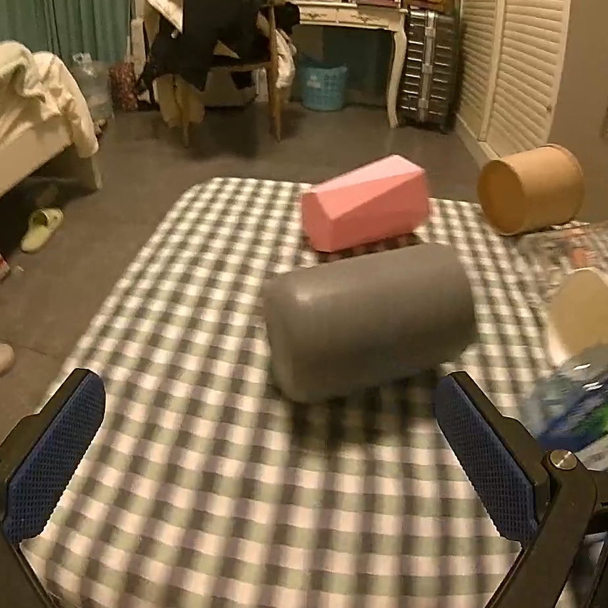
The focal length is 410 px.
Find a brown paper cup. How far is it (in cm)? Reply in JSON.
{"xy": [530, 187], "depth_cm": 29.8}
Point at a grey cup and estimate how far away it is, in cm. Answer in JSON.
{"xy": [370, 322], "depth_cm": 17.5}
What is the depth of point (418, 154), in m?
1.871
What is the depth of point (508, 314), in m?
0.257
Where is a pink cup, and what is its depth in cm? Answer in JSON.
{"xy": [366, 204], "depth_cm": 29.3}
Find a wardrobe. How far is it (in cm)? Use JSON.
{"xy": [514, 7], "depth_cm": 126.3}
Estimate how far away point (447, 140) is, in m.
2.048
